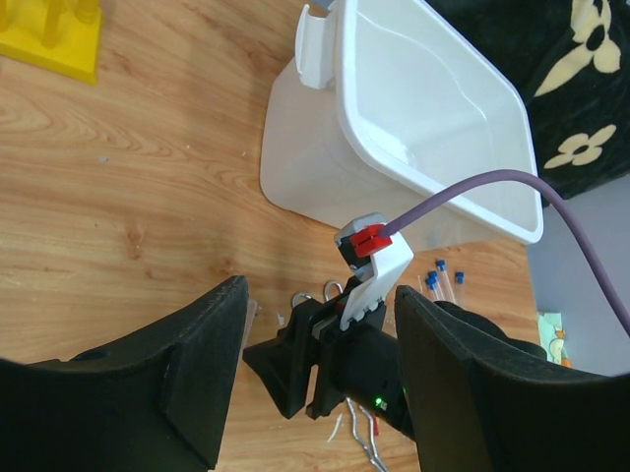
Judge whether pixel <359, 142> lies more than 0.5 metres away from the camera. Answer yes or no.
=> no
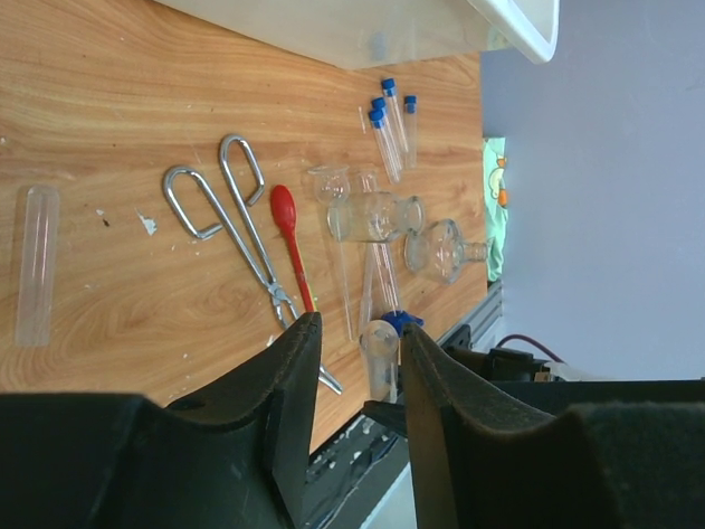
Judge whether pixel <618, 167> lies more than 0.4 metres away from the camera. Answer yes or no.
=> yes
